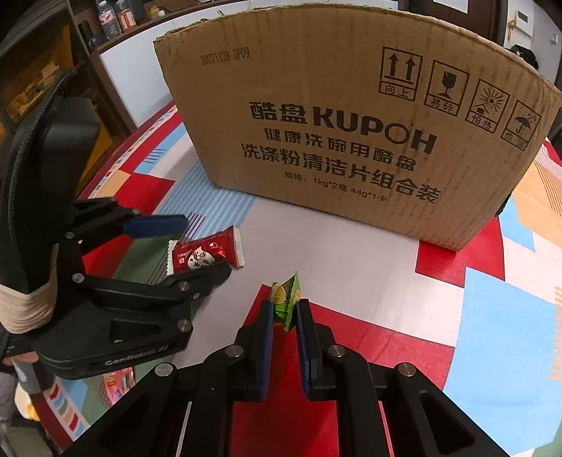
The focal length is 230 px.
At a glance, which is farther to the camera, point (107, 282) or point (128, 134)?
point (128, 134)

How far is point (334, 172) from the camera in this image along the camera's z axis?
5.54 inches

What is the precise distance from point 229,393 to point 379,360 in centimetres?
10.6

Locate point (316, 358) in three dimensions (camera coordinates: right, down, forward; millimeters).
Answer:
(12, 44, 69)

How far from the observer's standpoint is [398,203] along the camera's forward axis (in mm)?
137

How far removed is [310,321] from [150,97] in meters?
1.080

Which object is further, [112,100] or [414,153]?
[112,100]

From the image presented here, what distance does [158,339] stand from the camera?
0.278 feet

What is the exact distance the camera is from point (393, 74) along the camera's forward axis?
74 millimetres

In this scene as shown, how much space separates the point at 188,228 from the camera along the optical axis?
0.201 meters

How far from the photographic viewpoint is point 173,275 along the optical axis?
12.4 cm

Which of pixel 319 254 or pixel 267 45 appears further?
pixel 319 254

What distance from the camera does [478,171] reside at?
0.086 metres

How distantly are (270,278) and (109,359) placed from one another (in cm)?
11.9

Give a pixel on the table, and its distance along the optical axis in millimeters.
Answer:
(356, 285), 151 millimeters

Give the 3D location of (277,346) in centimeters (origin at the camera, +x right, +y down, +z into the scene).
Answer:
(-0.2, 7.6, 13.6)

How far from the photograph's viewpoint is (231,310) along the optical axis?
0.505 feet

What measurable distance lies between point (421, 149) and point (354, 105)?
40 millimetres
